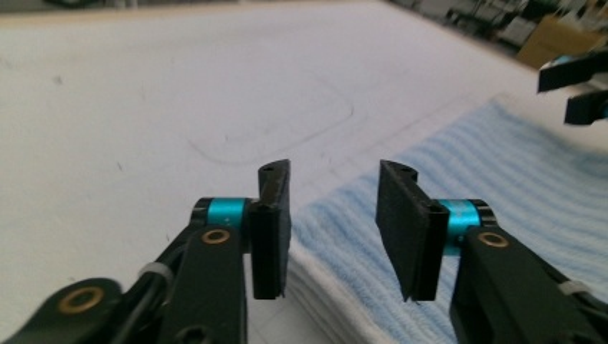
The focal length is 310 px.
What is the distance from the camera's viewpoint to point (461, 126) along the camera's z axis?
285mm

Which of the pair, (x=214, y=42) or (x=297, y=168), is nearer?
(x=297, y=168)

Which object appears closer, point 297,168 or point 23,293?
point 23,293

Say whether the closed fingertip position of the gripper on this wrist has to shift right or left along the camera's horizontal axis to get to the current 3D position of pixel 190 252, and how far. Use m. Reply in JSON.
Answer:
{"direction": "left", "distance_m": 0.034}

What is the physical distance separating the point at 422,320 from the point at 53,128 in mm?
227

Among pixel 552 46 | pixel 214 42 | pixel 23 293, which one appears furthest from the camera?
pixel 552 46

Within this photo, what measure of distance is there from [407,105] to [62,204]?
0.276 meters

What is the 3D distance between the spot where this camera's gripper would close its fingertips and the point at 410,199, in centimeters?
3.7

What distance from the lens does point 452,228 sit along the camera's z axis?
76 mm

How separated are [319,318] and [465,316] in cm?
7.7

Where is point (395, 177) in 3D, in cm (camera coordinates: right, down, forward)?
(2.7, 0.2, 9.2)

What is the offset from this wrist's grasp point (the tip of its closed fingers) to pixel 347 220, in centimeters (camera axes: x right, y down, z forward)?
(1.4, 2.1, 6.0)

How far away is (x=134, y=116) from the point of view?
204mm

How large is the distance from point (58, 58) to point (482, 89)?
42.8cm

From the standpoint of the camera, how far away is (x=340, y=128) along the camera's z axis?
244mm

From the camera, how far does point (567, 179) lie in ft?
0.851

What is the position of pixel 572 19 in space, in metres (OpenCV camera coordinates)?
(2.215, -1.243, 2.533)

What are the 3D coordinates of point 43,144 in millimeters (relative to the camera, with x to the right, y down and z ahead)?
(-145, -15, 172)

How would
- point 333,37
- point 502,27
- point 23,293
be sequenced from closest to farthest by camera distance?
point 23,293
point 333,37
point 502,27

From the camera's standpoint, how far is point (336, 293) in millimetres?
132

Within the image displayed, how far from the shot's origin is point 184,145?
19.5 centimetres

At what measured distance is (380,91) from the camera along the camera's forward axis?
1.012 feet

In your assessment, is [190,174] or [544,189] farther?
[544,189]

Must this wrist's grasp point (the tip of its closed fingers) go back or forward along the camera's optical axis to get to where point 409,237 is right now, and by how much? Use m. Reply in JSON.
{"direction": "back", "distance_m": 0.033}

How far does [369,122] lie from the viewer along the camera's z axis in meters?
0.261

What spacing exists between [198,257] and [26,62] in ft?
0.846

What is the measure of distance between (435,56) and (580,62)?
19.1 cm
